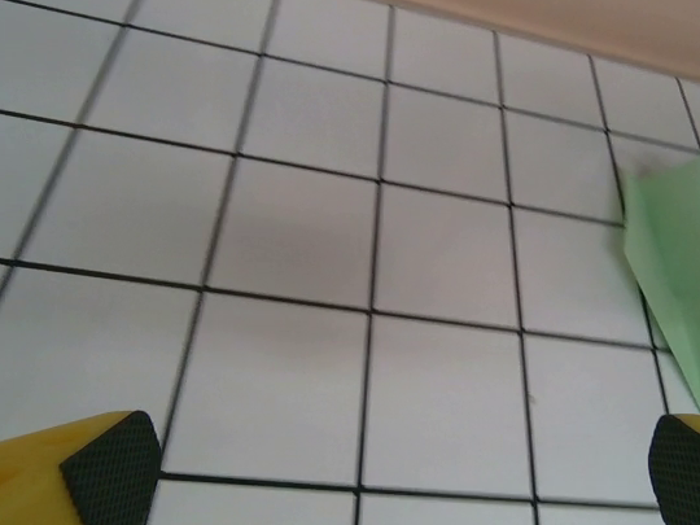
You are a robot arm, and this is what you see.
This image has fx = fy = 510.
Before grasping the paper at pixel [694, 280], does the gripper need to go left?
Answer: no
Teleop check — nudging the hand 530mm forward, would it still be short of the paper?
Answer: no
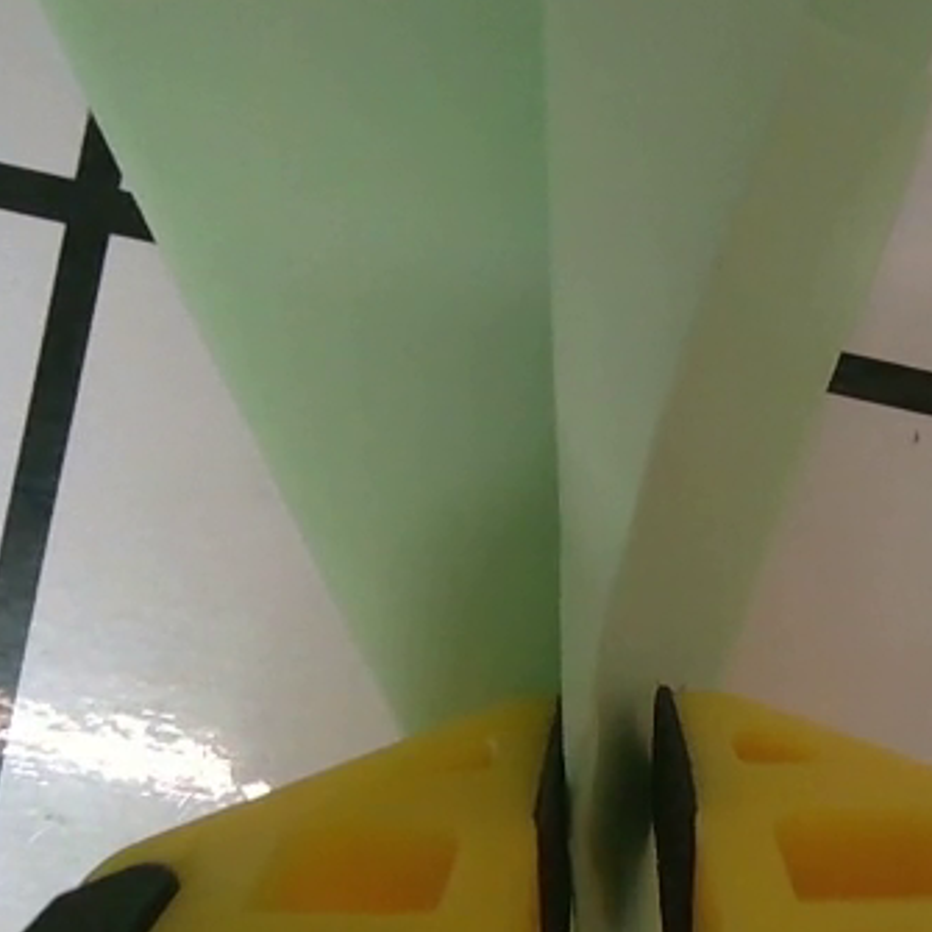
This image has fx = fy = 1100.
Before grasping the paper at pixel [496, 4], does the gripper need to go left?
Answer: yes
Teleop check — nudging the hand 10mm forward, would it still be short of the paper at pixel [496, 4]?
Answer: yes
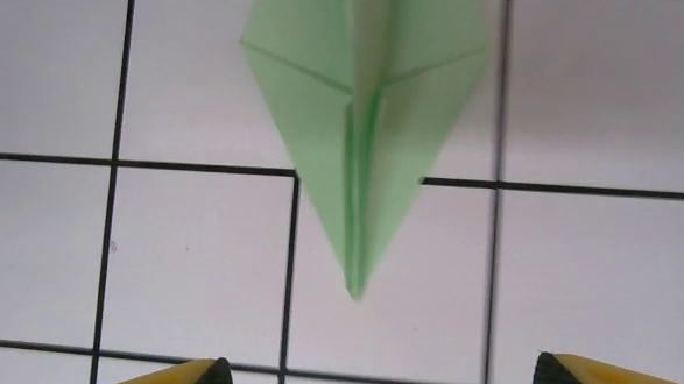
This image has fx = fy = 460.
Teleop check — nudging the hand 100mm forward, would it still be short of the pale mint-green paper plane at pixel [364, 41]?
Answer: yes
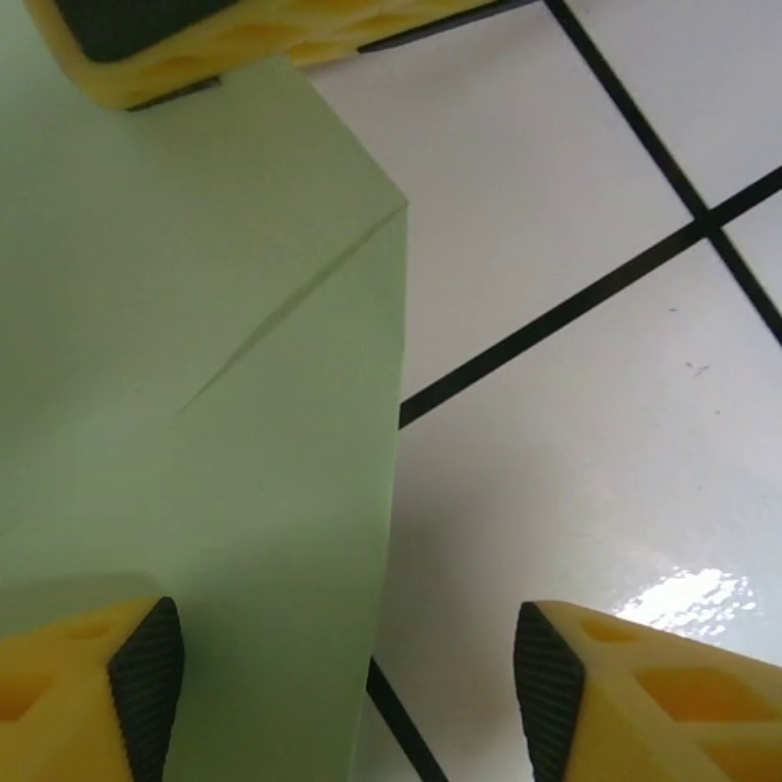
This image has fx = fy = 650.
Teleop check — nudging the hand 90mm forward, would it still be short of the thin pale mint-green paper sheet at pixel [111, 338]?
Answer: no
